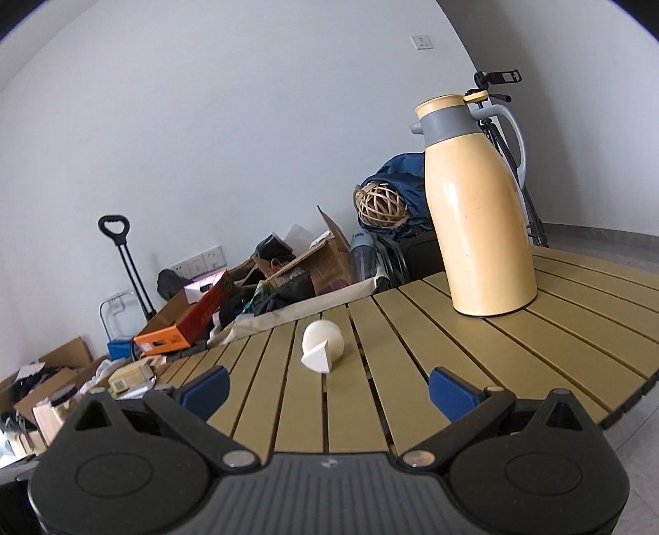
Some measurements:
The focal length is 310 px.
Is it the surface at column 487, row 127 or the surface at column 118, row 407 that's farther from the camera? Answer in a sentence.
Of the surface at column 487, row 127 and the surface at column 118, row 407, the more distant from the viewpoint is the surface at column 487, row 127.
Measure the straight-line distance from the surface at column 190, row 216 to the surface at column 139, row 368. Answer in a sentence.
Between the surface at column 190, row 216 and the surface at column 139, row 368, the distance is 78 cm.
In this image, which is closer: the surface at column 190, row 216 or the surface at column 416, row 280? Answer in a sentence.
Between the surface at column 416, row 280 and the surface at column 190, row 216, the nearer to the camera turns out to be the surface at column 416, row 280.
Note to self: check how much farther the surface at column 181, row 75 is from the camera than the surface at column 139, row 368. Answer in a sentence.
Seen from the camera, the surface at column 181, row 75 lies further off than the surface at column 139, row 368 by about 41 cm.
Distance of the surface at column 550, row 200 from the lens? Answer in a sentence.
In this image, the depth of the surface at column 550, row 200 is roughly 213 cm.
